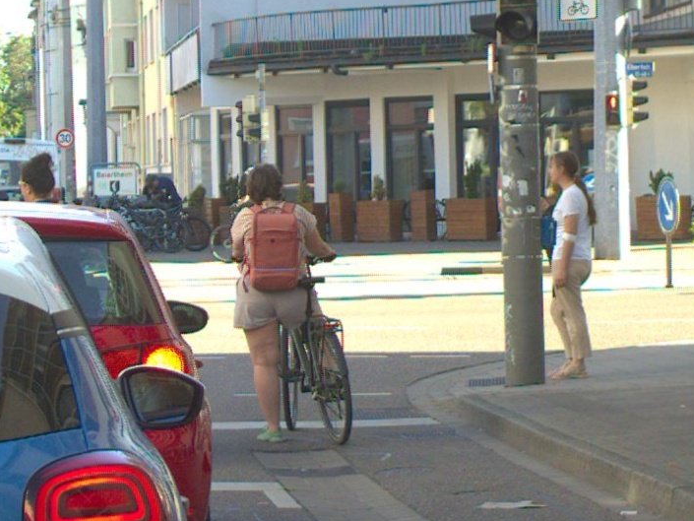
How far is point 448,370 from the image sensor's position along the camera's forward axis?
26.4 m

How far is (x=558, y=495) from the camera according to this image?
54.7ft

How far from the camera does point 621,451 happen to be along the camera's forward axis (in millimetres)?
17429

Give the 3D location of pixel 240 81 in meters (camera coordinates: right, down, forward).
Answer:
(-2.34, -3.91, 74.02)

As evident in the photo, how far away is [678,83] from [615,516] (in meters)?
52.8

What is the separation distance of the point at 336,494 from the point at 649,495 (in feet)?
6.03

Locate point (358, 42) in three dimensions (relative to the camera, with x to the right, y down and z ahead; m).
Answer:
(0.27, -4.72, 73.84)

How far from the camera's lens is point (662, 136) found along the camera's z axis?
223ft

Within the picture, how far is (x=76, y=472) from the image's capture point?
19.1 ft

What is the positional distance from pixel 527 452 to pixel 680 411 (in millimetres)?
1117

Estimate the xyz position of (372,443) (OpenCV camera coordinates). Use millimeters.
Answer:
(156, 1091, 20285)

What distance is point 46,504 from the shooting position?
576 cm

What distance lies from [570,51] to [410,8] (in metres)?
9.13

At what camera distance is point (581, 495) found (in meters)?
16.6

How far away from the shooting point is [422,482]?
705 inches

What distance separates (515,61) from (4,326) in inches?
2532

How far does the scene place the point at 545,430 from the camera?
1964 centimetres
